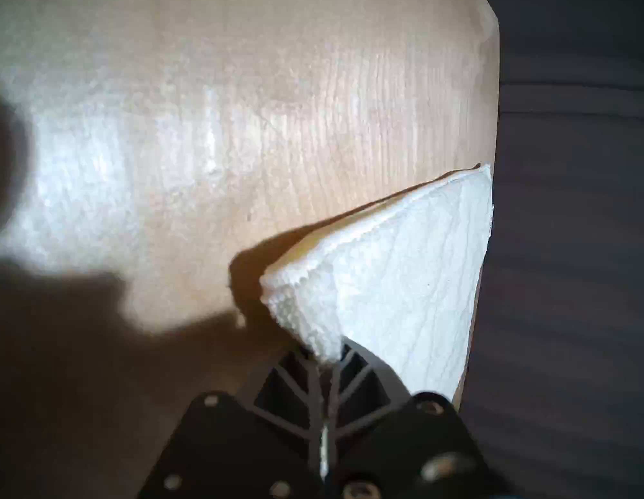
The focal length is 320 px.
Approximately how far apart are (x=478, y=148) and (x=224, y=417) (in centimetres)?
35.2

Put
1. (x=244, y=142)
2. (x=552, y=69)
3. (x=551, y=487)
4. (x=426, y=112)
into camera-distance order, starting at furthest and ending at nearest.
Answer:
(x=551, y=487) > (x=552, y=69) > (x=426, y=112) > (x=244, y=142)

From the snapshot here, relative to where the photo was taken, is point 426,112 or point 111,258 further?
point 426,112

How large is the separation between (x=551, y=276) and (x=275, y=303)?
103.8cm

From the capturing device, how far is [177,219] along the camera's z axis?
7.7 centimetres

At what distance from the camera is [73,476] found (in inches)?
2.43

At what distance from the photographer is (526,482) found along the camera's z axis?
1065 mm

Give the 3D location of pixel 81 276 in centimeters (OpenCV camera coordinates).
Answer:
(-5.1, 0.6, 6.2)

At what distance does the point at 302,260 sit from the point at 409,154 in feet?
0.371

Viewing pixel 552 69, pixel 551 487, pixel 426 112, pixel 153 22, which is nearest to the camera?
pixel 153 22

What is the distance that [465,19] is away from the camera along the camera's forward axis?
0.773ft

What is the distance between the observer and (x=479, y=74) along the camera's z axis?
11.34 inches

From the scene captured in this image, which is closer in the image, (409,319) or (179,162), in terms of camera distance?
(179,162)

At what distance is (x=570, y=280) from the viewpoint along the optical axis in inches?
32.59

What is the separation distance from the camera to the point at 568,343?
2.848ft

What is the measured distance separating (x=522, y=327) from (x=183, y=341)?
113.1 cm

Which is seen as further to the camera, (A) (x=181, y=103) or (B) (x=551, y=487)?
(B) (x=551, y=487)

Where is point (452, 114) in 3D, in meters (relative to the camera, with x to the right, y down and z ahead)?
(0.102, -0.107, 0.235)

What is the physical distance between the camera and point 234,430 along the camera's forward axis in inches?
2.64

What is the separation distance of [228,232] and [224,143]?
0.081 feet

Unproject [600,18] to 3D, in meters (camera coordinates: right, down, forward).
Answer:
(0.702, -0.588, 0.580)

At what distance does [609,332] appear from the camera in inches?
30.80

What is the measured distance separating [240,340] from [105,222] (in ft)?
0.182
